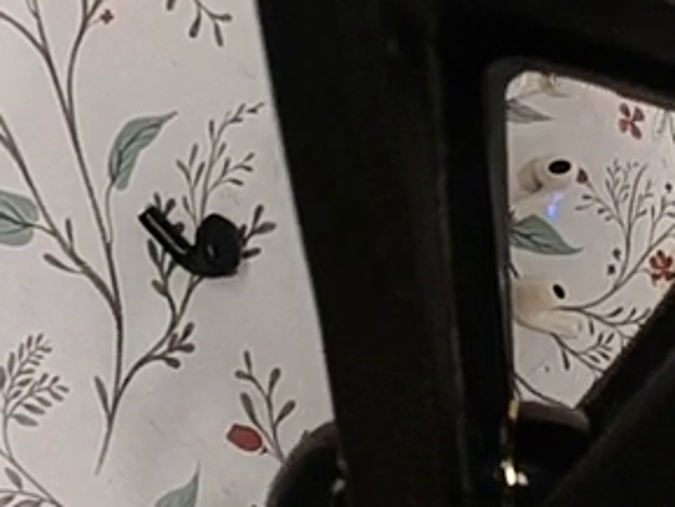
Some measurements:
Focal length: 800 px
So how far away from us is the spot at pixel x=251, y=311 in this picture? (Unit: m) The estimated depth of the spot at pixel x=251, y=311 from the camera is 0.233 meters.
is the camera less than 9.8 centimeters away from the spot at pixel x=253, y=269 no
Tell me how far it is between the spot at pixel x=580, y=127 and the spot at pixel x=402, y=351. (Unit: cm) The actual distance between the spot at pixel x=580, y=127 and the spot at pixel x=402, y=351 is close to 23.5 centimeters.
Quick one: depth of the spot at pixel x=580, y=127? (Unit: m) The distance between the lens and the spot at pixel x=580, y=127 is 0.279 meters.
